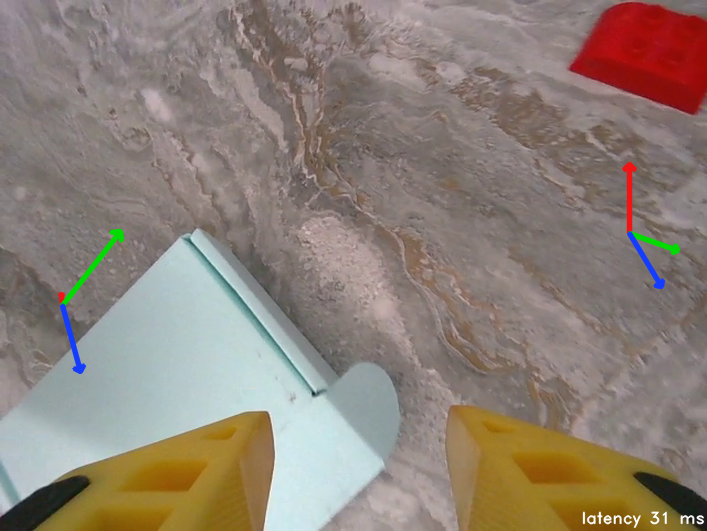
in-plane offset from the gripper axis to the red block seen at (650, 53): 5.4 inches to the right / 3.0 inches up
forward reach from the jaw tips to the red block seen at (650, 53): 6.0 inches
